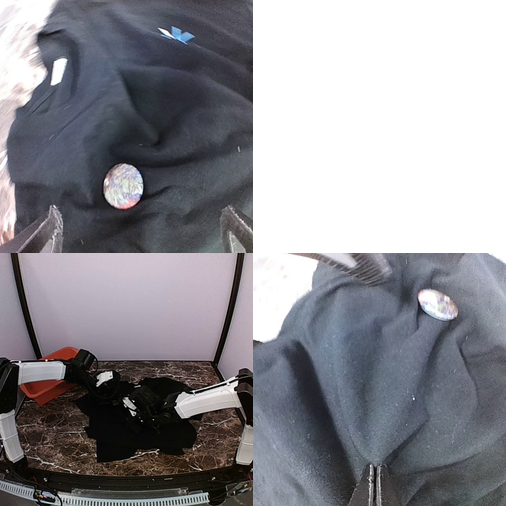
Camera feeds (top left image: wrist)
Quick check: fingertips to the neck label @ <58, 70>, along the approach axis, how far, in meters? 0.182 meters
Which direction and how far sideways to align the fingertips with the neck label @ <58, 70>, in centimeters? 10.8 centimeters to the left
